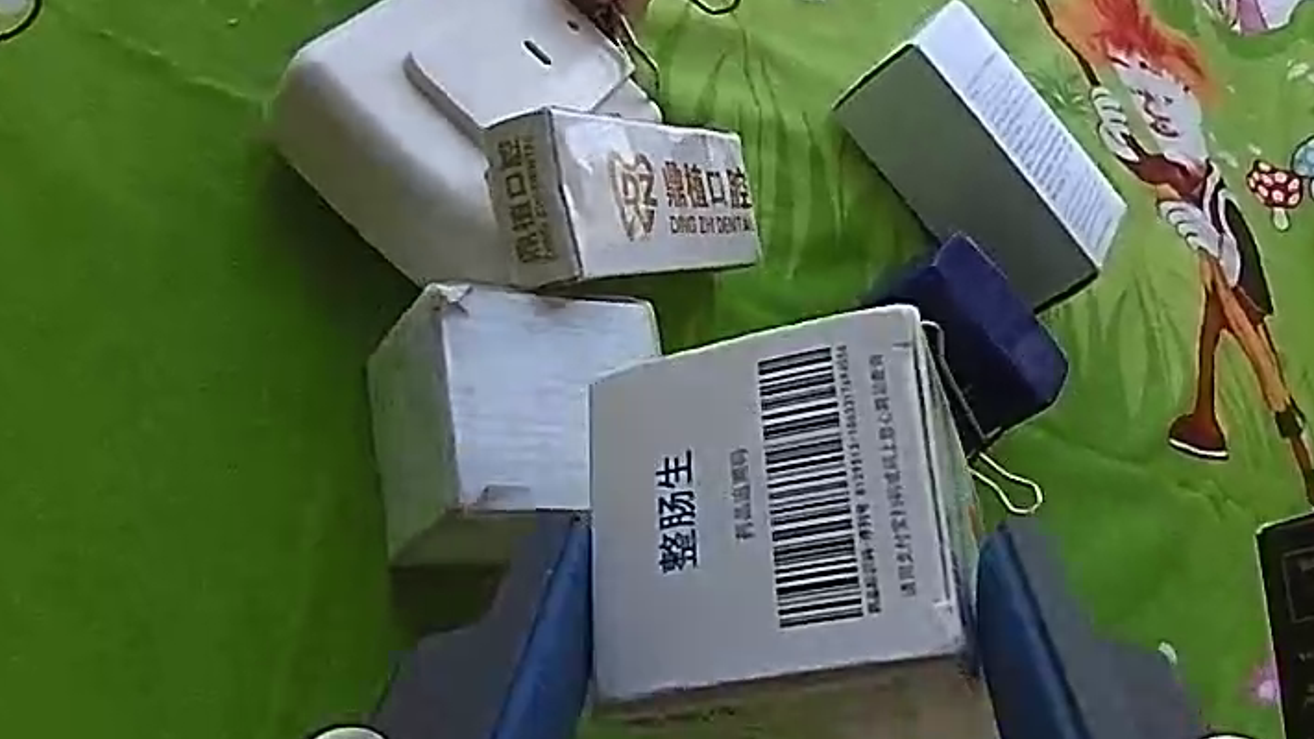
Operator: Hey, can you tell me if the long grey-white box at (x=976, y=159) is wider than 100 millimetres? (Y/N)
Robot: N.
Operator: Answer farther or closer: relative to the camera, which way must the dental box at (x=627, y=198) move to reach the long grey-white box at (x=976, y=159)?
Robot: farther
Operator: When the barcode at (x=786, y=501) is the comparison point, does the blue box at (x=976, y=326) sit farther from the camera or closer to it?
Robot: farther
